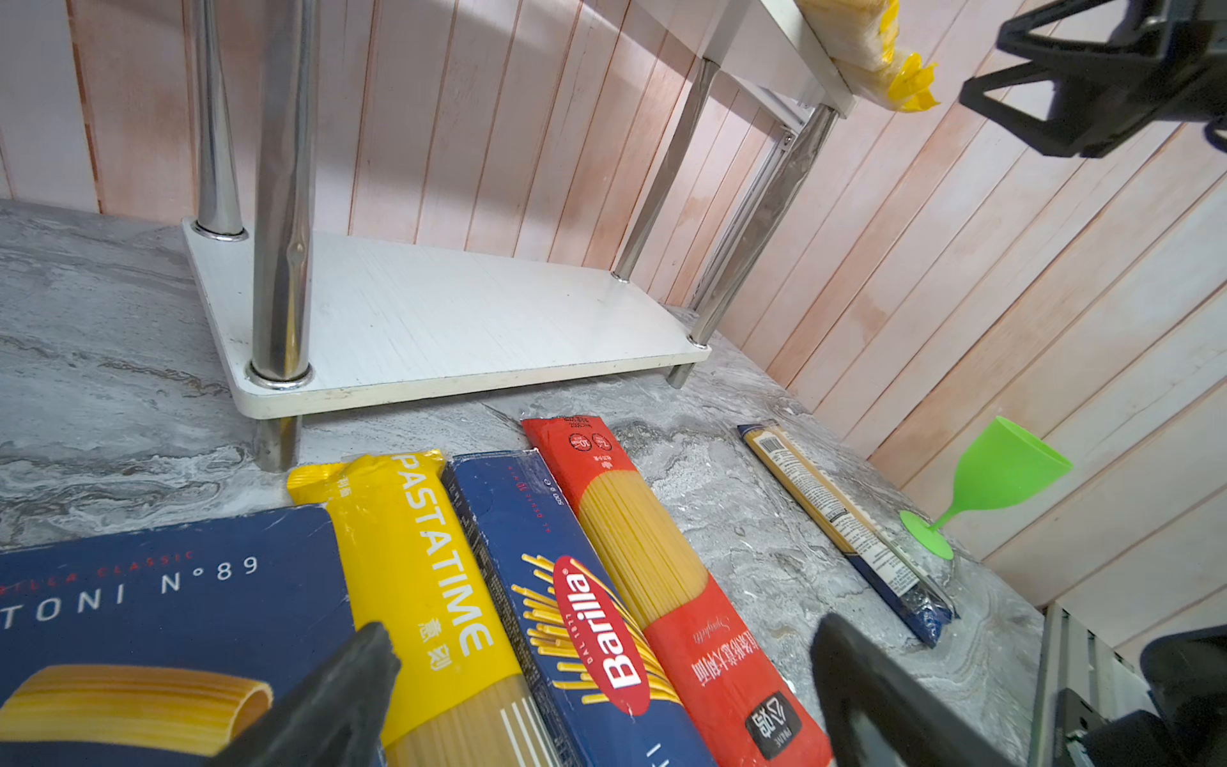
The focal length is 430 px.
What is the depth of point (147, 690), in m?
0.126
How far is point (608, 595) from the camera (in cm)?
25.0
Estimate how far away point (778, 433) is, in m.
0.563
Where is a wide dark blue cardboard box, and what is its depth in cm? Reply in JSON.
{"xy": [615, 717], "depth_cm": 20.3}
